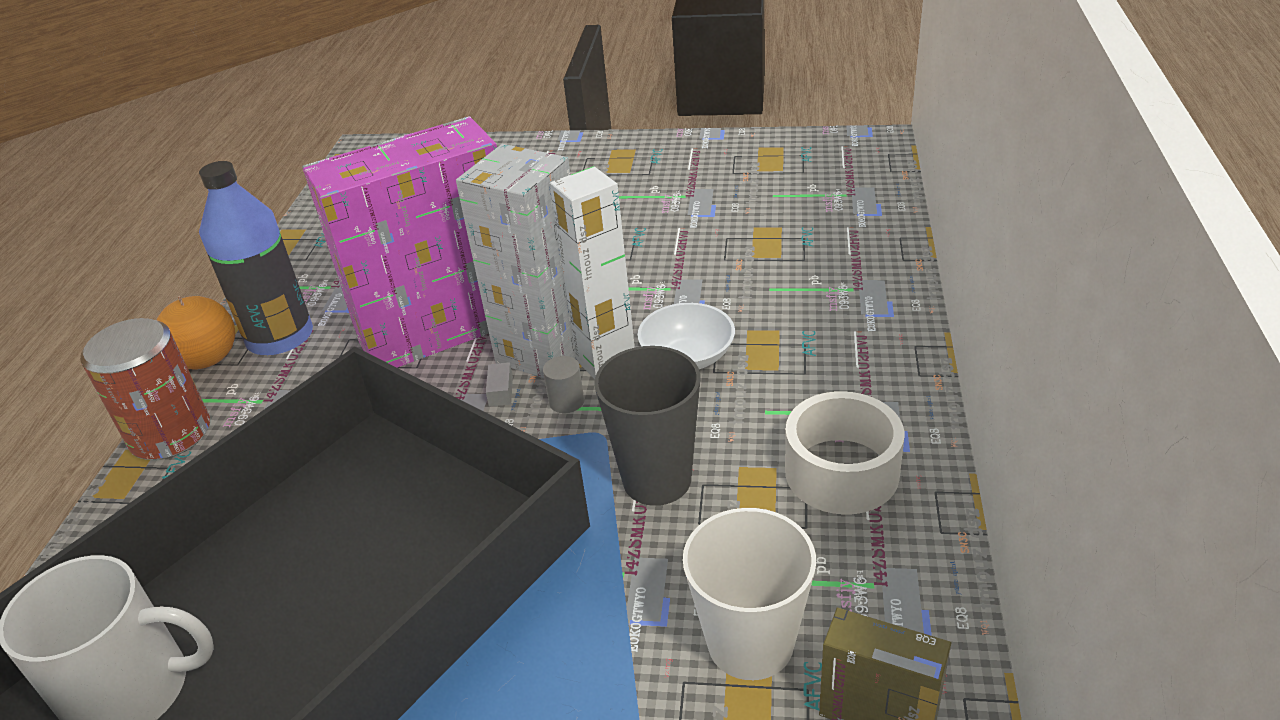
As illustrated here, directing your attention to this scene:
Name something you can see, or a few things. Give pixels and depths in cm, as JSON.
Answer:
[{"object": "bottle", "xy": [252, 265], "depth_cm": 96.8}, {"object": "bowl", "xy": [689, 331], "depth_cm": 99.7}]

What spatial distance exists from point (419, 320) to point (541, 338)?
13.1cm

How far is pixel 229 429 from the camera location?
949 millimetres

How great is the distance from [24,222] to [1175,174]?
10.254ft

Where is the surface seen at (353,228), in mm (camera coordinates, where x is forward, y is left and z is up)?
(898, 251, 115)

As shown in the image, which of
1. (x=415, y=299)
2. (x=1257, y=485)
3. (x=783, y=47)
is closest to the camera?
(x=1257, y=485)

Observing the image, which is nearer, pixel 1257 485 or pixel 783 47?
pixel 1257 485

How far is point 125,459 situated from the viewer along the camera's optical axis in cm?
92.9

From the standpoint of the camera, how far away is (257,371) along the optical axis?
101.4cm

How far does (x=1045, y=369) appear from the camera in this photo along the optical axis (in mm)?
617

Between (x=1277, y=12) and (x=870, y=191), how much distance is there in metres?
2.89

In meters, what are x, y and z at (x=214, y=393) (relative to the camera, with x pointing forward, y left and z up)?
(0.992, 0.411, -0.032)

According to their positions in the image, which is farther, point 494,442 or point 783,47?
point 783,47

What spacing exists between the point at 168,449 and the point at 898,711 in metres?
0.66

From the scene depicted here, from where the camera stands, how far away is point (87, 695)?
669 mm

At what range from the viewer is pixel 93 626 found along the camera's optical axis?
2.428ft

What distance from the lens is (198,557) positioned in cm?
82.5

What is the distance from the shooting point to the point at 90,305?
98.63 inches
